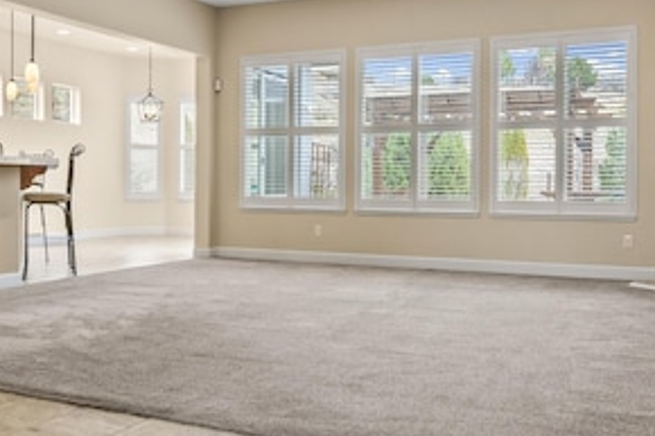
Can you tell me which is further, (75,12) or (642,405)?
(75,12)

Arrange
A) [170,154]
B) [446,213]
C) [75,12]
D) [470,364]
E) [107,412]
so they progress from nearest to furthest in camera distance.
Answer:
[107,412], [470,364], [75,12], [446,213], [170,154]

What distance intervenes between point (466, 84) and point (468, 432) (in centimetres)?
521

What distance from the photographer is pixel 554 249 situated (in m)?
6.95

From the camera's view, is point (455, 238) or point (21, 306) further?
point (455, 238)

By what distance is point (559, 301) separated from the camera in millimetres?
5405

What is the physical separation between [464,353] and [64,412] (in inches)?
76.0

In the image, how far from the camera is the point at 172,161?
11901 millimetres

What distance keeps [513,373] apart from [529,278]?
358 cm

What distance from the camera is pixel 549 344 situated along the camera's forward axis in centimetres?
392

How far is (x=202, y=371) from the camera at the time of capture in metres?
3.26

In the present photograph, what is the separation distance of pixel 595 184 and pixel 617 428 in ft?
15.0

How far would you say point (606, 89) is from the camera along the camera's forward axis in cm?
673

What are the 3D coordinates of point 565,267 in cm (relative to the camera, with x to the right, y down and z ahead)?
(223, 46, 691)

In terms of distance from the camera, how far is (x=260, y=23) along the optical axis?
26.4 feet

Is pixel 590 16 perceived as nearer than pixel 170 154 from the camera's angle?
Yes

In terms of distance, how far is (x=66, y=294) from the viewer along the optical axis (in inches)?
212

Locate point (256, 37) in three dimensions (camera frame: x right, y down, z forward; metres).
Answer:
(-0.81, -2.04, 8.09)

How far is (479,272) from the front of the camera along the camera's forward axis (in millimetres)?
7140

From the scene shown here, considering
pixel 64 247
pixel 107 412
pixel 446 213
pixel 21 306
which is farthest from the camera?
pixel 64 247

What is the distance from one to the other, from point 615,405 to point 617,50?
473 centimetres

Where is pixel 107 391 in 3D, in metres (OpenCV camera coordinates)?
(-0.89, 0.70, 2.92)

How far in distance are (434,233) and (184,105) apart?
587cm
